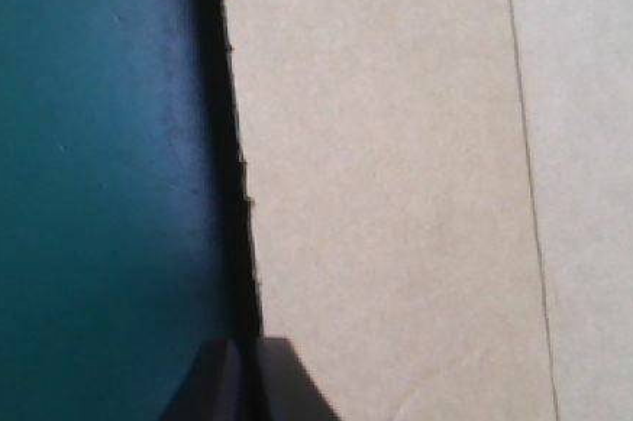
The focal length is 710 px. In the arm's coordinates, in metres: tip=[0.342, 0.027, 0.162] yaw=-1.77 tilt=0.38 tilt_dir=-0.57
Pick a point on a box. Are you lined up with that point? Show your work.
Box: at (391, 181)
Where the gripper would land: (202, 309)
Gap right in the image ≈ 0.058 m
Gap up in the image ≈ 0.036 m
Image right, in the arm's axes = (cos(yaw), sin(yaw)) = (cos(-1.77), sin(-1.77)) = (-0.198, -0.980)
Image up, in the arm's axes = (-sin(yaw), cos(yaw)) = (0.980, -0.198)
Move = gap right · image right + gap up · image up = 0.058 · (-0.198, -0.980) + 0.036 · (0.980, -0.198) = (0.024, -0.064) m
New position = tip + move = (0.342, 0.027) + (0.024, -0.064) = (0.366, -0.037) m
Length of the move = √(0.024² + (-0.064)²) = 0.068 m
Lined up (within 0.02 m)? 0.068 ≥ 0.02, so no
